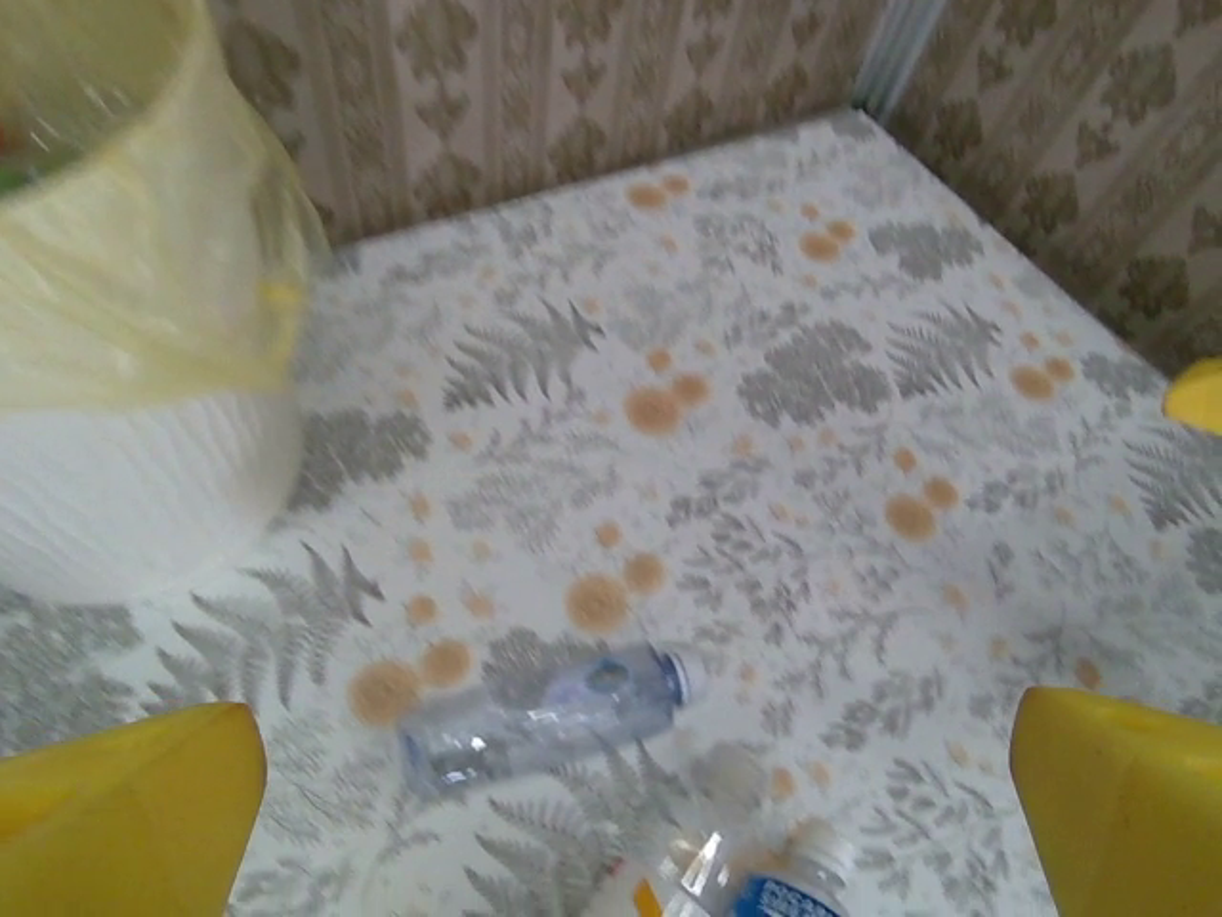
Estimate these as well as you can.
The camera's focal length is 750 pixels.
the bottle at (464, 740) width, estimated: 4.8 centimeters
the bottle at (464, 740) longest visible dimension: 17.9 centimeters
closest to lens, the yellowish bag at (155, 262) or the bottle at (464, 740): The yellowish bag
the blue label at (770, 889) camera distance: 38.2 centimeters
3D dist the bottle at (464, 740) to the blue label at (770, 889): 19.0 centimeters
